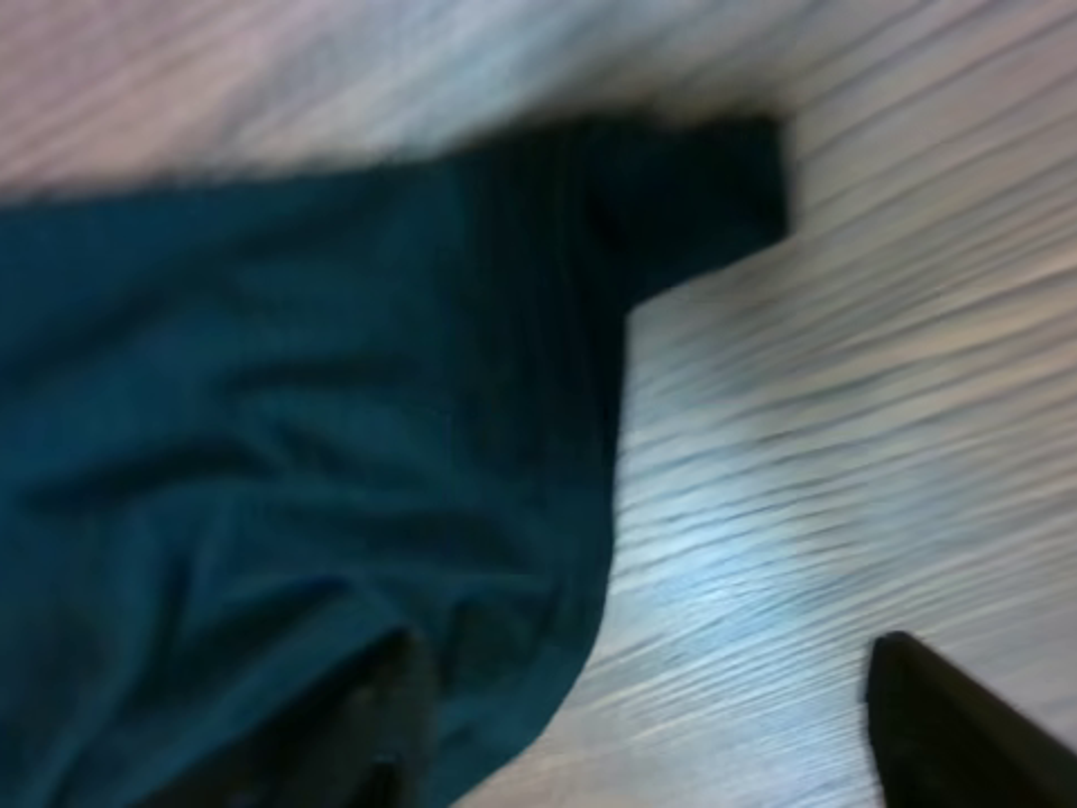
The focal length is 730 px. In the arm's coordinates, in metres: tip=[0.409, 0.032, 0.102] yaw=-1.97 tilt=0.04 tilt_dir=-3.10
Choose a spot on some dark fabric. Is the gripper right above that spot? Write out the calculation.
Dark fabric: pixel (281, 373)
Going straight down, the gripper lands at: (642, 351)
Gap right in the picture ≈ -0.096 m
Gap up in the picture ≈ -0.006 m
Picture right, in the arm's axes = (cos(yaw), sin(yaw)) = (cos(-1.97), sin(-1.97)) = (-0.389, -0.921)
Picture up, in the arm's axes = (-sin(yaw), cos(yaw)) = (0.921, -0.389)
Move = gap right * picture right + gap up * picture up = -0.096 * (-0.389, -0.921) + (-0.006) * (0.921, -0.389) = (0.032, 0.091) m
Goal = tip + move = (0.409, 0.032) + (0.032, 0.091) = (0.441, 0.123) m
Length of the move = sqrt(0.032^2 + 0.091^2) = 0.096 m
Lined up (within 0.02 m)? 0.096 >= 0.02, so no
